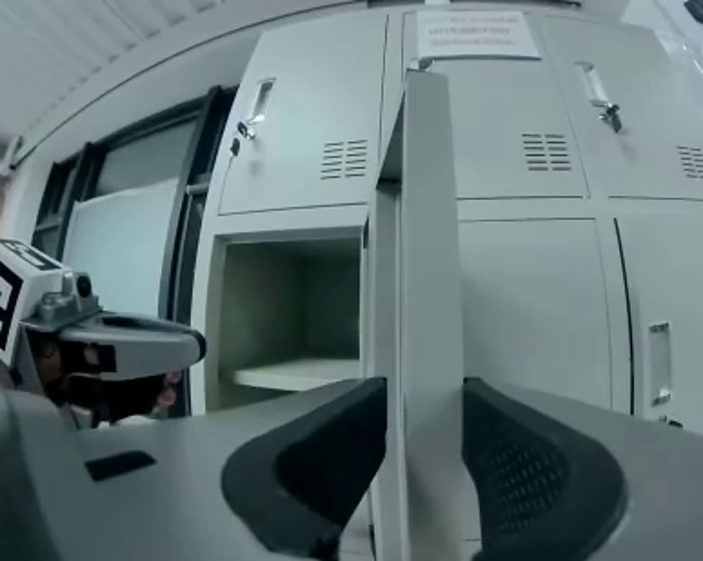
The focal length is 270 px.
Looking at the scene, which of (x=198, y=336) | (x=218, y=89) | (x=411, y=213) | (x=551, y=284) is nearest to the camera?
(x=411, y=213)

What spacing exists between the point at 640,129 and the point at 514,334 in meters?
0.393

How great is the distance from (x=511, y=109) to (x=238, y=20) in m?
1.647

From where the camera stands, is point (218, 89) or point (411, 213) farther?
point (218, 89)

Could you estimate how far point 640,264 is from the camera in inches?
9.07

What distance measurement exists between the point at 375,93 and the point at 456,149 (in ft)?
0.549

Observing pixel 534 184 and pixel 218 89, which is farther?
pixel 218 89

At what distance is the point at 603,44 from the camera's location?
0.255 m

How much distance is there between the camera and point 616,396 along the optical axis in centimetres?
22.8

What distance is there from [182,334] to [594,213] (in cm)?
45.9

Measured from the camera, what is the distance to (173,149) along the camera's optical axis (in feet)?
5.522

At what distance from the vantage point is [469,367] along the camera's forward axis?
0.293 meters

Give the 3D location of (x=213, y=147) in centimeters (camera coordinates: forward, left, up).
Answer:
(151.6, 85.9, 75.7)

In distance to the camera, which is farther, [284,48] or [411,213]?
[284,48]

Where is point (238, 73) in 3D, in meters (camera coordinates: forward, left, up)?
(1.372, 0.736, 1.184)

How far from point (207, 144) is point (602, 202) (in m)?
1.829

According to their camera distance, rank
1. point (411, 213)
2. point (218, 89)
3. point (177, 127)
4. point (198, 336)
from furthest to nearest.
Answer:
point (177, 127)
point (218, 89)
point (198, 336)
point (411, 213)

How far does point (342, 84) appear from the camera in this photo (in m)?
0.393

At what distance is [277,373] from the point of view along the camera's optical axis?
0.440 meters

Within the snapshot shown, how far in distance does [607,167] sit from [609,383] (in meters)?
0.297

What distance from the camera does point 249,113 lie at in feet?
1.451

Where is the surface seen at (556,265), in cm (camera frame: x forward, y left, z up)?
(27.1, -24.5, 1.2)

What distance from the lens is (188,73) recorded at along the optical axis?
136.0cm
